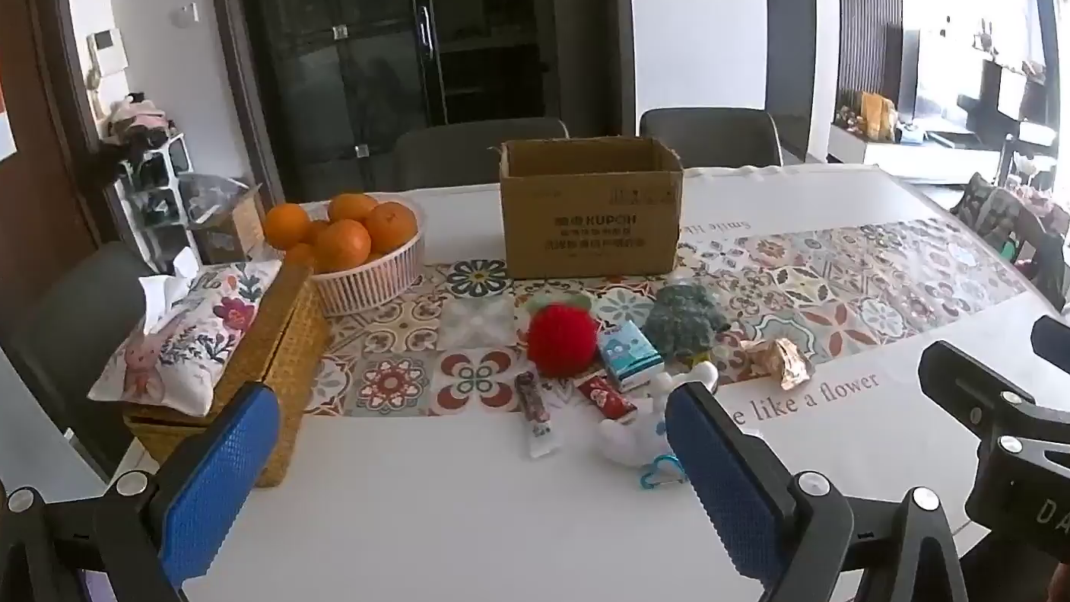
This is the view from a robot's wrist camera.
Query: If air were blown at the wicker tissue box at 280,351 from the outside inward toward the photo's middle, which way would the wicker tissue box at 280,351 be pushed, right or left?
Result: right
Query: In OpenGL-style texture coordinates with v = 0 at the bottom of the image, which has the greater v, the white plush toy or the pom-pom?
Result: the pom-pom
